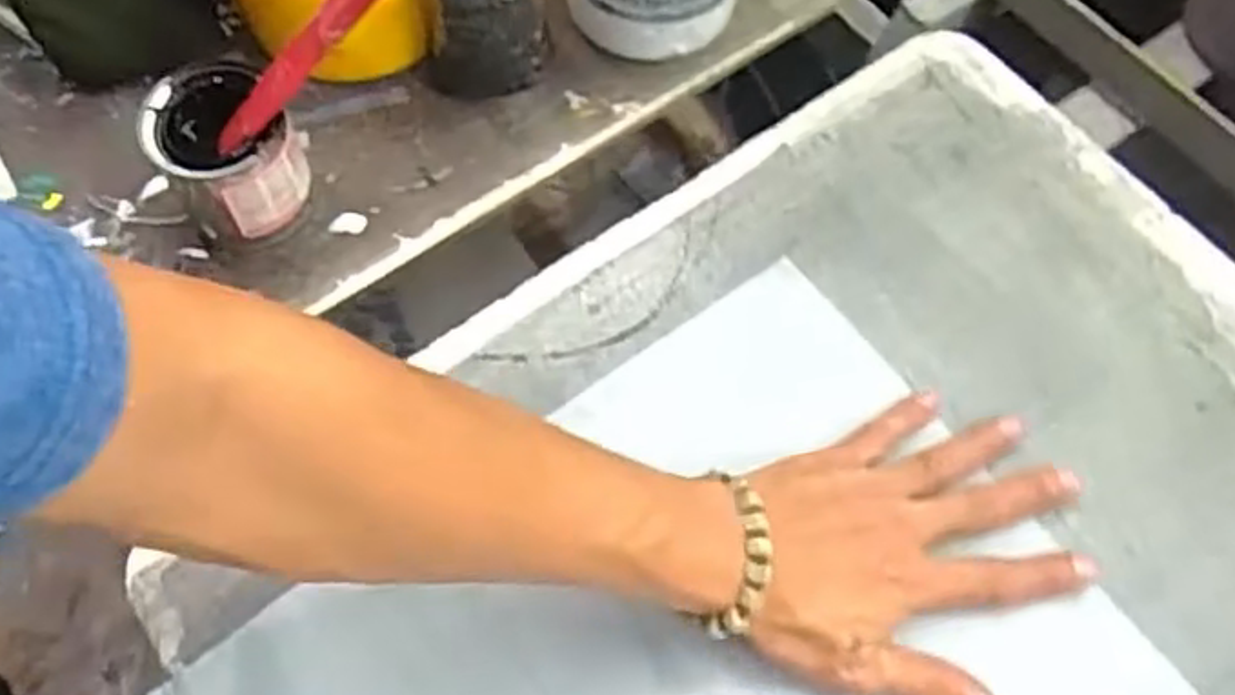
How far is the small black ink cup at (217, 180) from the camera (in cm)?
60.0
